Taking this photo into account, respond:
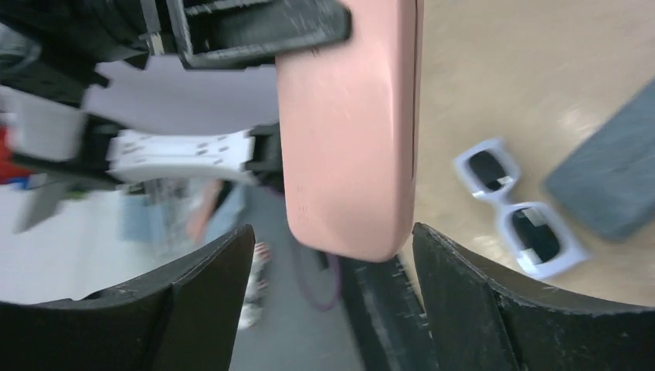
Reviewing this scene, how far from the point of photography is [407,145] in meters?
0.152

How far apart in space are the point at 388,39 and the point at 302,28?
0.040 meters

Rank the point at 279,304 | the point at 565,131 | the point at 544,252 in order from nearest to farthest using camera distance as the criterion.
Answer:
the point at 544,252
the point at 565,131
the point at 279,304

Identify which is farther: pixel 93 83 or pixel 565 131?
pixel 565 131

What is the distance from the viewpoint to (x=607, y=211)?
243mm

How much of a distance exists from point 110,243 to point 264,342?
2.331 metres

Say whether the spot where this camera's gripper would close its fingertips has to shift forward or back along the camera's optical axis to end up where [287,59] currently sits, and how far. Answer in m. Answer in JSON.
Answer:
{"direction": "forward", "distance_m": 0.020}

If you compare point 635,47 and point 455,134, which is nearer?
point 635,47

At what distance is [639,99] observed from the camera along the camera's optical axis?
24.5cm

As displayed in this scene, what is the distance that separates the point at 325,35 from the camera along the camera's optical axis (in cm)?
14.7

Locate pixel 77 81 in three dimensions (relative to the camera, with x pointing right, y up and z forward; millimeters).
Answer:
(-189, 80, 244)

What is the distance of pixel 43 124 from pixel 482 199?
1.511ft

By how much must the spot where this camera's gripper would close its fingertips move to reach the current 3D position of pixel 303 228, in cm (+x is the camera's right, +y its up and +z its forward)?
(-1.5, 0.5, 3.9)

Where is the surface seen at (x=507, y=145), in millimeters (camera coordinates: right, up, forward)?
(181, 46, 348)

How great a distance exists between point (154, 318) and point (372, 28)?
0.429ft

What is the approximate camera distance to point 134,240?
240.9 centimetres

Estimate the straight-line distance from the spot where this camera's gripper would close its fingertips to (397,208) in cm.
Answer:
3.7

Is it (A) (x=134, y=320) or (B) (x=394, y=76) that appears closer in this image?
(A) (x=134, y=320)

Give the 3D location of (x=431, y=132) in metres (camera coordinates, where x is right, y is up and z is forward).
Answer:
(0.124, 0.073, 0.425)

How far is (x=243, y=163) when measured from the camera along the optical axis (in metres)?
0.434

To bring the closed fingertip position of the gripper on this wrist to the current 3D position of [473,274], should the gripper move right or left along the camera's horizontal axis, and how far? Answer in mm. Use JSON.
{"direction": "right", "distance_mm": 39}

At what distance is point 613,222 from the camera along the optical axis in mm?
239

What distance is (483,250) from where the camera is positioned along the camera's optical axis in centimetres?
34.0

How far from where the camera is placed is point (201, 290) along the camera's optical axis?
94mm

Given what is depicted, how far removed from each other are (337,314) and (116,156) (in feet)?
1.210

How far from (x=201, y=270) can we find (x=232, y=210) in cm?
68.1

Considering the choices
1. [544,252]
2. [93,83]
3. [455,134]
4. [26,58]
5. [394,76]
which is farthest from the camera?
[455,134]
